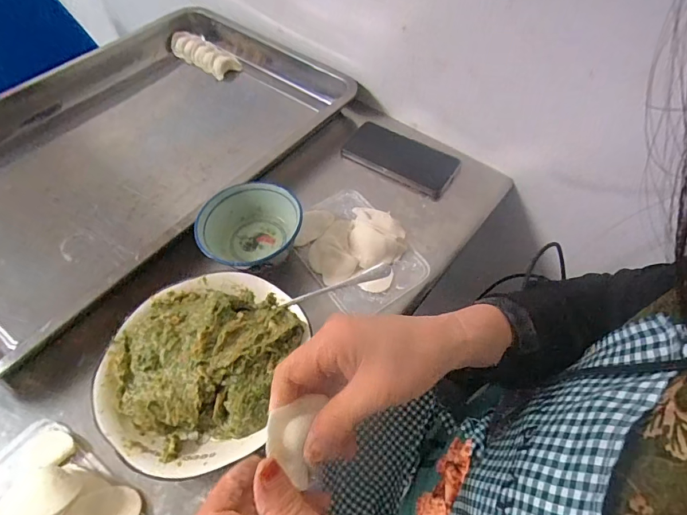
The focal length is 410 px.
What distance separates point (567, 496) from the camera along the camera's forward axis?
209 millimetres

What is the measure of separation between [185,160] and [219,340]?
13.78 inches

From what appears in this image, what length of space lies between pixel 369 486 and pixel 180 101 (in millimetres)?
670

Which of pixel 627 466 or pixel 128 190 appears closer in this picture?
pixel 627 466

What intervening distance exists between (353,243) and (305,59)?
1.255 feet

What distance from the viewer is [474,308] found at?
319 mm

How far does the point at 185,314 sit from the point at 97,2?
1.223 meters

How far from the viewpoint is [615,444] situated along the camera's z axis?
20.0 cm

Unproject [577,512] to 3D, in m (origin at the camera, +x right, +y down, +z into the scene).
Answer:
(0.118, 0.129, 0.198)

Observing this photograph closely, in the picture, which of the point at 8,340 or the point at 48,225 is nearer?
the point at 8,340

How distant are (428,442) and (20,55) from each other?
1.272 meters

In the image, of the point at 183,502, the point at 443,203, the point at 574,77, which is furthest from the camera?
the point at 443,203

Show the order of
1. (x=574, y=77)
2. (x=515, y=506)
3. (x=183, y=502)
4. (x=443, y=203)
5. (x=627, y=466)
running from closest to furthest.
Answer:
(x=627, y=466)
(x=515, y=506)
(x=183, y=502)
(x=574, y=77)
(x=443, y=203)

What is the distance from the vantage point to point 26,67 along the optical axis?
109.5 centimetres

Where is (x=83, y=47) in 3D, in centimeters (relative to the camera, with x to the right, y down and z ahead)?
(-68.0, -55.5, 115.6)

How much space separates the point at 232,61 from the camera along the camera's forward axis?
0.772 meters

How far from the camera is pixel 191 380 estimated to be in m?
0.375

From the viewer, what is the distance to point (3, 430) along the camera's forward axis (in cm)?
42.8

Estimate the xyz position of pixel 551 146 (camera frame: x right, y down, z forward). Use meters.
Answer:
(0.273, -0.145, 0.517)

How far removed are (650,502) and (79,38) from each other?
1474 millimetres

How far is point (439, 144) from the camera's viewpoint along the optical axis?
0.615 m

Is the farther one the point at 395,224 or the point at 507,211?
the point at 507,211

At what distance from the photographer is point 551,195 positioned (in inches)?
22.43
